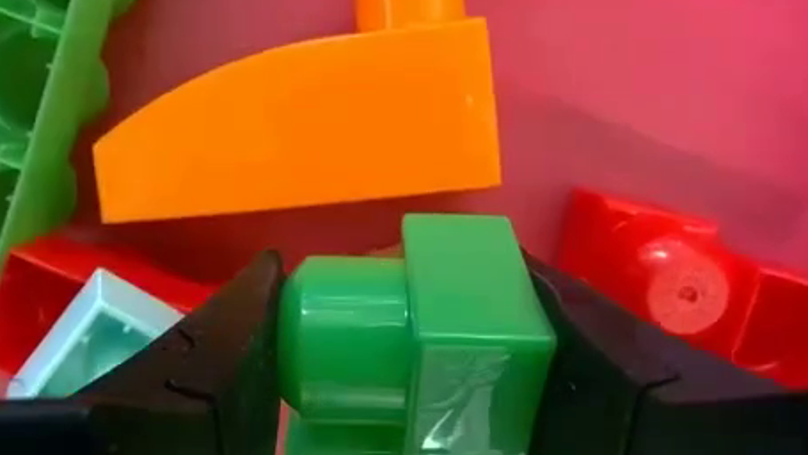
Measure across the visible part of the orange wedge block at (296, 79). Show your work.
True size ≈ 7.4 cm
Edges: (166, 93), (491, 59)
Size in pixels = √((491 − 166)² + (93 − 59)²) = 327 px
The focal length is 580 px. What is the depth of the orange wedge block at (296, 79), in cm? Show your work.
Distance = focal length × true size / size in pixels = 580 × 7.4 / 327 = 13.1 cm
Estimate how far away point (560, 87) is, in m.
0.162
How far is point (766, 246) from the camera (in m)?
0.164
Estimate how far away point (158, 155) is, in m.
0.136
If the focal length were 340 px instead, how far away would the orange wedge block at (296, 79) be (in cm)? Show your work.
Distance = focal length × true size / size in pixels = 340 × 7.4 / 327 = 7.7 cm
